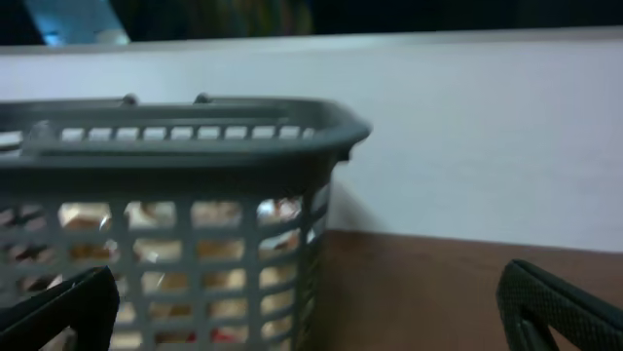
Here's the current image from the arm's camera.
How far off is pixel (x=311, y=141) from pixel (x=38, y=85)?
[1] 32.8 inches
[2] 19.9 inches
1
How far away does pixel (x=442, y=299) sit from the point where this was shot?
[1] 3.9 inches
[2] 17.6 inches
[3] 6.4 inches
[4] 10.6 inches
2
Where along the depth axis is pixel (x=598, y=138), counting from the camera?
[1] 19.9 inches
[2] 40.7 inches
1
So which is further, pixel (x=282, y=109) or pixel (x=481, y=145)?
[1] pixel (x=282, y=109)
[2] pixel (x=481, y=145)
2
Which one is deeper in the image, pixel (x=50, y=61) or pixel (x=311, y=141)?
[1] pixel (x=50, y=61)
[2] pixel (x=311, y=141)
1
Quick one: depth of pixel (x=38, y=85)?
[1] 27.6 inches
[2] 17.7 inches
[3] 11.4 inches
1
